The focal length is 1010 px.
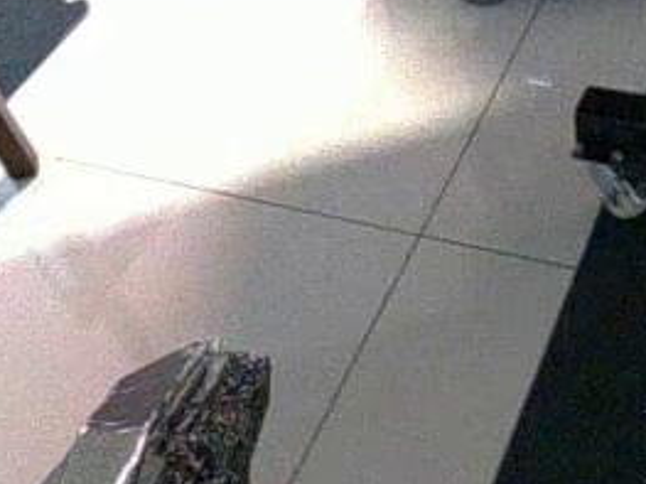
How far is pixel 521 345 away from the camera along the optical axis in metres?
0.979

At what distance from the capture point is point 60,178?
4.203 feet

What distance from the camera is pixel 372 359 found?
1.009m

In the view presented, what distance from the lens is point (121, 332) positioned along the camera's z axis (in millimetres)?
1100

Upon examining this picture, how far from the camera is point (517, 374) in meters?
0.960

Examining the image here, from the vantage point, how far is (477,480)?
2.964 feet

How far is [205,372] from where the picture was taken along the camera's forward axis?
0.096 metres

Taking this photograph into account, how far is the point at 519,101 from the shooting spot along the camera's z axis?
1.185 m

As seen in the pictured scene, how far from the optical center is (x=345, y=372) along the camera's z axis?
1007 mm
